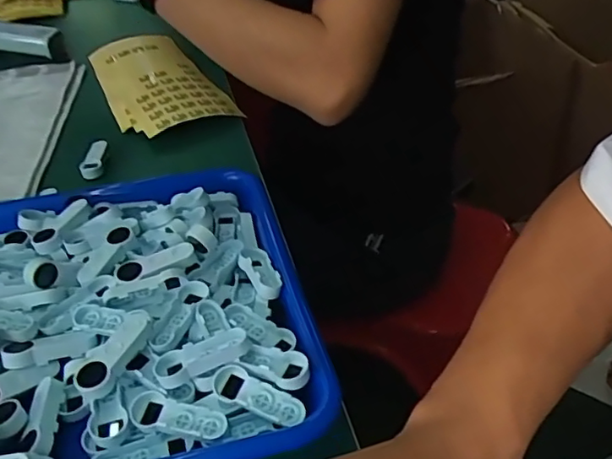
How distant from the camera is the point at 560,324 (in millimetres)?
293

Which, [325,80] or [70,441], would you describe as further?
[325,80]

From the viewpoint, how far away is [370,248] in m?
0.682

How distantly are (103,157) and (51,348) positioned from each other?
0.232m

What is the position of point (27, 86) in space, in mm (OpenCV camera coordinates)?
(-296, -152, 619)

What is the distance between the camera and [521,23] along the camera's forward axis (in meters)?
1.537

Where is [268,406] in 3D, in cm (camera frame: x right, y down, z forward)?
(-1.9, 9.0, 29.7)

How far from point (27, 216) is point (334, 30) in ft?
0.856

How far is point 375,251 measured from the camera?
683mm

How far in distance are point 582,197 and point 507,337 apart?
10.0 centimetres

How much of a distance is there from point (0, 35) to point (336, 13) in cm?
43.3

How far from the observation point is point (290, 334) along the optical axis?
12.82 inches

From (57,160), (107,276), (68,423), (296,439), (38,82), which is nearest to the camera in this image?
(296,439)

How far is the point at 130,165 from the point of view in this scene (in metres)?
0.515

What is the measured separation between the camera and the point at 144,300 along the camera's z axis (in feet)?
1.146

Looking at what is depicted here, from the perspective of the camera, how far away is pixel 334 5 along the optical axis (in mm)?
437

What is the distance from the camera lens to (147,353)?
0.320 m

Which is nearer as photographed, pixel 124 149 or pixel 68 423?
pixel 68 423

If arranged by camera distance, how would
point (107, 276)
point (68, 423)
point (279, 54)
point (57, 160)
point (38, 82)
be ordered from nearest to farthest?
point (68, 423) → point (107, 276) → point (279, 54) → point (57, 160) → point (38, 82)

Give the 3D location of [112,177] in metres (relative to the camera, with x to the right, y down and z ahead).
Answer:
(-0.169, -0.046, 0.511)

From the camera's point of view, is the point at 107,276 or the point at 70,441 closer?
the point at 70,441

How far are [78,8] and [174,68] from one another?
0.277m

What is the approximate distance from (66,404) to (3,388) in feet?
0.110
